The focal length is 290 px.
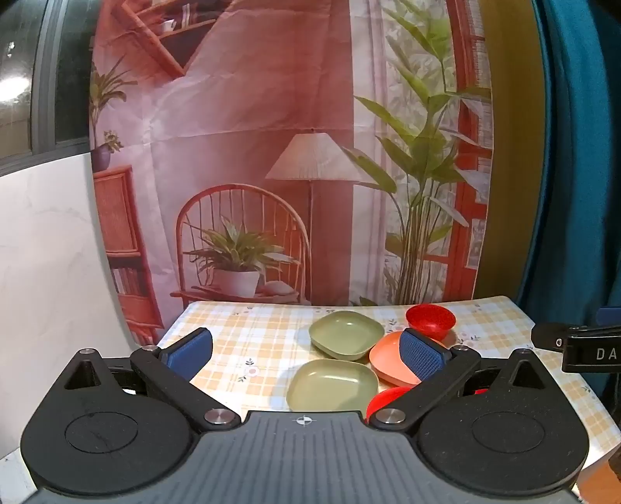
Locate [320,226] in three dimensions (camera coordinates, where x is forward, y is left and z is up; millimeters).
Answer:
(778, -42, 92)

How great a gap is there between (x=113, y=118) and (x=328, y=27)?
0.71 metres

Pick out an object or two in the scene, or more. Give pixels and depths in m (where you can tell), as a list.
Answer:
- printed backdrop (272, 155): 0.713 m
- white wall (47, 252)
- orange square plate (388, 359): 0.546 m
- checked tablecloth (248, 337): 0.642 m

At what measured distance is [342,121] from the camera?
661 millimetres

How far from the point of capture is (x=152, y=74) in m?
0.64

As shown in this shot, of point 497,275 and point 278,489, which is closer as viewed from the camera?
point 278,489

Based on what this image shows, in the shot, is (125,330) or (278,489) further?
(125,330)

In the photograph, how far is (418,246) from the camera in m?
0.76

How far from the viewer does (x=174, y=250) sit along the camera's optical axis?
0.86m

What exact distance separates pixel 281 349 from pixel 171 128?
67.1 cm

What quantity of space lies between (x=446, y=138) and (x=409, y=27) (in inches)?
12.80

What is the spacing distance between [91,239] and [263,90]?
88.3cm

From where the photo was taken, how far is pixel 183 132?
71.0 centimetres

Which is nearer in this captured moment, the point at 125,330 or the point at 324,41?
the point at 324,41

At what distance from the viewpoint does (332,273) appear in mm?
831

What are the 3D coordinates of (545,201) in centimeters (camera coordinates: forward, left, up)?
(67.4, -77.3, 19.3)

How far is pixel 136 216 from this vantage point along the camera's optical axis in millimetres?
822

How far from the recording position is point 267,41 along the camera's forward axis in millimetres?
591
